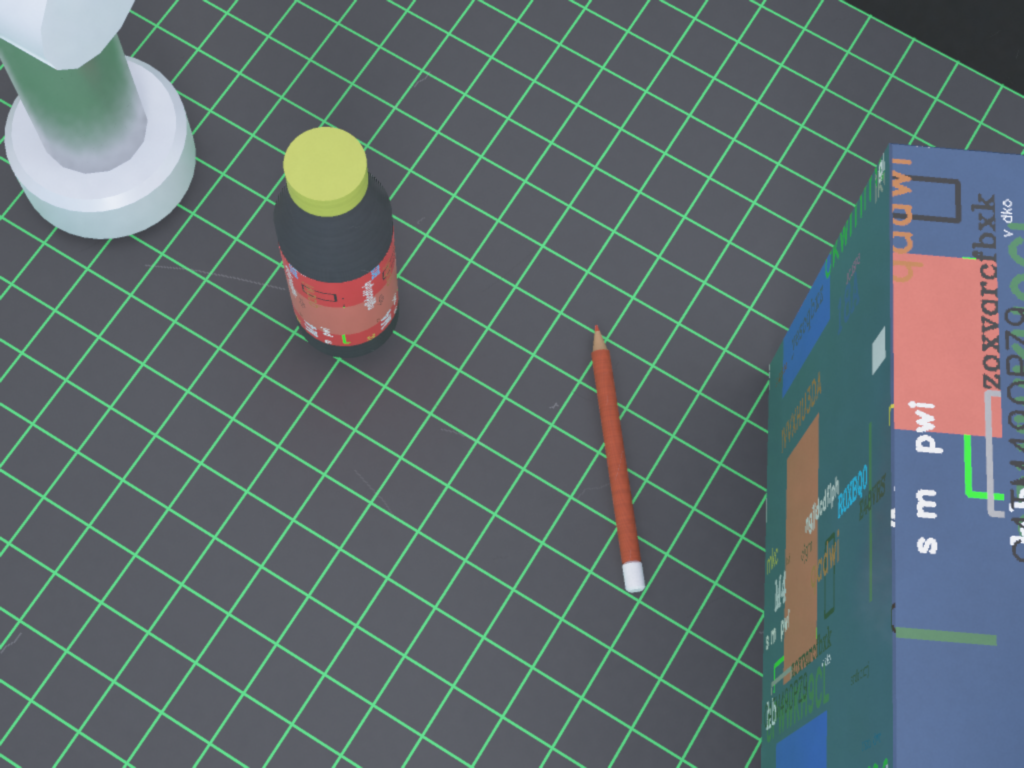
Tell me the distance from the viewpoint to the bottle at <337, 245>. Give it in m.
Answer: About 0.603 meters
Which is closer to the camera if you compare point <840, 285> and point <697, 365>?
Answer: Point <840, 285>
How far does the camera sit from the pen at <617, 466> (m)?
Answer: About 0.682 meters
Answer this for the image: point <697, 724> closer to the camera than point <825, 559>? Answer yes or no.
Answer: No
What's the distance to point <164, 159> from the camera position (m)?
Answer: About 0.694 meters
I need to know if point <173, 147> is closer than 0.4 meters to the camera. Answer yes or no.
Answer: No
